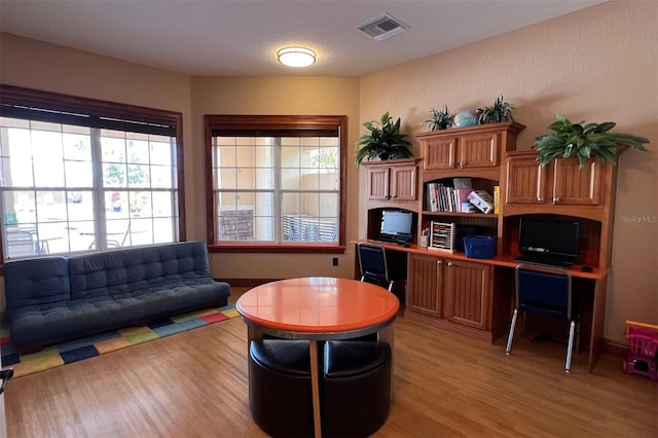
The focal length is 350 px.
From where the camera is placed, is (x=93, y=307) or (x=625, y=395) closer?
(x=625, y=395)

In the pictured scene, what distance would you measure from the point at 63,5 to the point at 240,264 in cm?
325

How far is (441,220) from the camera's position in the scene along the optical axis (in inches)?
153

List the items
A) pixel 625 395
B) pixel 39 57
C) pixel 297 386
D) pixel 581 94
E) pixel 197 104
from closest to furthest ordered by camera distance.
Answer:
pixel 297 386 < pixel 625 395 < pixel 581 94 < pixel 39 57 < pixel 197 104

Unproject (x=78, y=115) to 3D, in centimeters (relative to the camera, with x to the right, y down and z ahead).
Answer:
(-275, -113, 382)

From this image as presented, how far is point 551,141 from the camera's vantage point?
106 inches

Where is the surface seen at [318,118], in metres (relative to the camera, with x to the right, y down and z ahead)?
(-0.14, -1.34, 4.64)

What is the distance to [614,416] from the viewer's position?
214 centimetres

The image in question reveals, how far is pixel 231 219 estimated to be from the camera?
492 cm

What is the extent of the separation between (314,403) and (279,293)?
788 mm

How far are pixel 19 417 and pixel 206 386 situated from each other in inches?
42.1

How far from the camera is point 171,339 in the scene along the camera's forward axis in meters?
3.22

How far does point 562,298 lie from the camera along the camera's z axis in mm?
2648

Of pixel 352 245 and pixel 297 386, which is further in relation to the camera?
pixel 352 245

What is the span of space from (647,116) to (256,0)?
319 centimetres

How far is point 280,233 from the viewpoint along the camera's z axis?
4.92 meters

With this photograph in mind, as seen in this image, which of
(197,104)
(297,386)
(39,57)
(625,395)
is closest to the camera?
(297,386)

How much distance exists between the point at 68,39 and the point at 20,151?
49.1 inches

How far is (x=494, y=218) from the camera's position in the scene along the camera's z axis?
3.47 m

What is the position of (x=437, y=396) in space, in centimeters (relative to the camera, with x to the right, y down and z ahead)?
(73, 120, 235)

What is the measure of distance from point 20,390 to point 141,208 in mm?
2415

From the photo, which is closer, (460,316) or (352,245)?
(460,316)

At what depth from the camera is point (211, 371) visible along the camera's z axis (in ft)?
8.75
